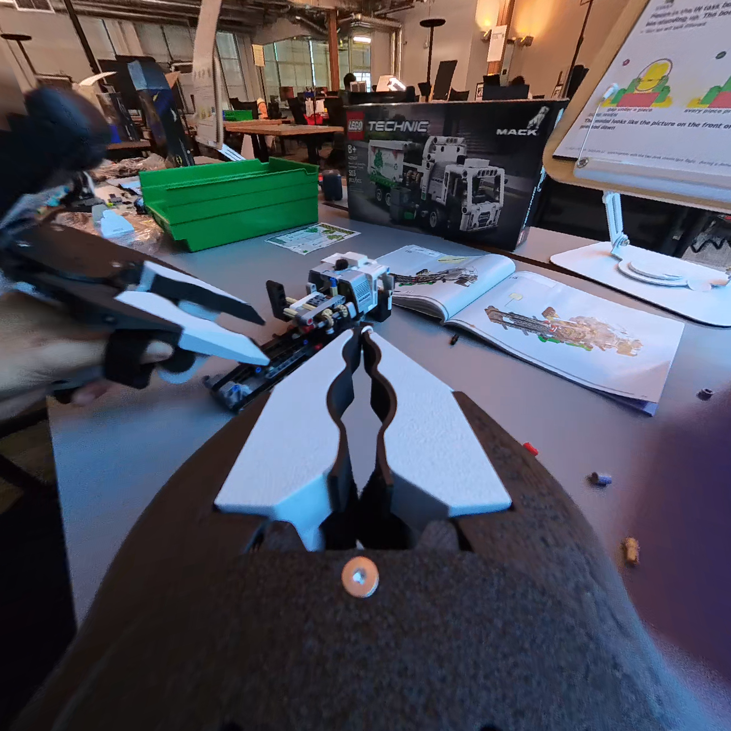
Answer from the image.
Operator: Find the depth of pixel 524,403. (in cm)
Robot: 25.5 cm
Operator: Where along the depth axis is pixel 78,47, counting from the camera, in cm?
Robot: 462.2 cm
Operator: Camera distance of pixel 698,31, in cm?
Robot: 31.0 cm
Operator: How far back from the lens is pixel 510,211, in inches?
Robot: 18.8 in
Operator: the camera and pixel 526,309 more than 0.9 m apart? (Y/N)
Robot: N
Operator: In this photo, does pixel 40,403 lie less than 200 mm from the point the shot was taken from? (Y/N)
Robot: N
